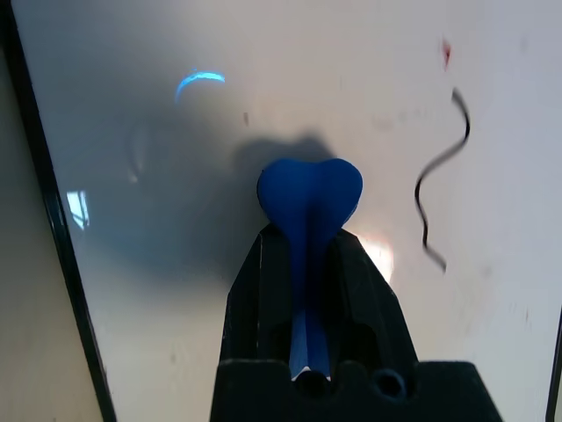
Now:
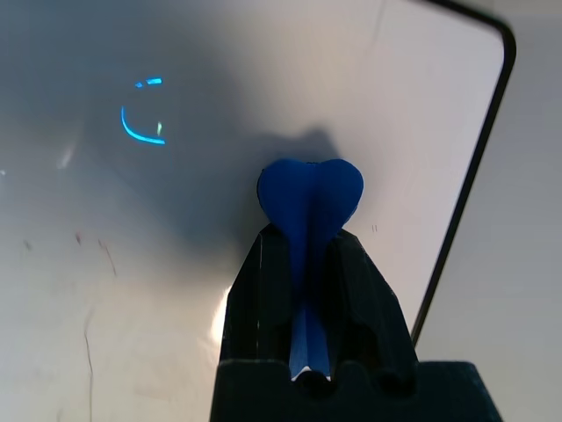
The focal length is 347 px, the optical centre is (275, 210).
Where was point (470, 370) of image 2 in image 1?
on the gripper
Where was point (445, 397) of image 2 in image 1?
on the gripper
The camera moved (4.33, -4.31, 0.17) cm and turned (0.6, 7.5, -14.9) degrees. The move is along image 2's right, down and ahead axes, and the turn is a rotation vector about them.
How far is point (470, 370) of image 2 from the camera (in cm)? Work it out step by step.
Same point in image 1: it moves with the camera, so can't triangulate
Depth ≈ 6.4 cm
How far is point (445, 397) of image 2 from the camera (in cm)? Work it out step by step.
Same point in image 1: it moves with the camera, so can't triangulate
Depth ≈ 6.0 cm
